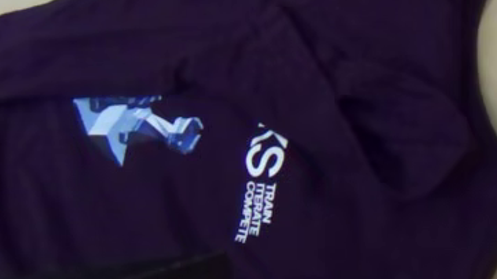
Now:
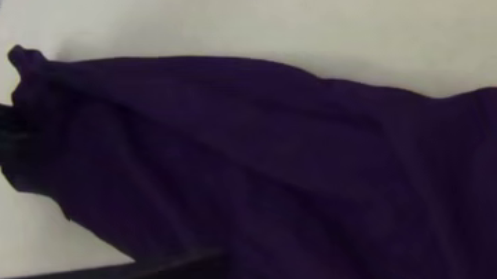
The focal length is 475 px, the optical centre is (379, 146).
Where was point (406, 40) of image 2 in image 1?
out of view
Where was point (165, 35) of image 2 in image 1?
out of view
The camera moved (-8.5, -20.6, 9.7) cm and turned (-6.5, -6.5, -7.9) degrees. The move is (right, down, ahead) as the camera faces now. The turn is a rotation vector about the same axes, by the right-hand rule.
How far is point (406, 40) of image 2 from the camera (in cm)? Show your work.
Same point in image 1: out of view, so can't triangulate
Depth ≈ 29.2 cm
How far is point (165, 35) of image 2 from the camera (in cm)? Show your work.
Same point in image 1: out of view, so can't triangulate
Depth ≈ 35.8 cm
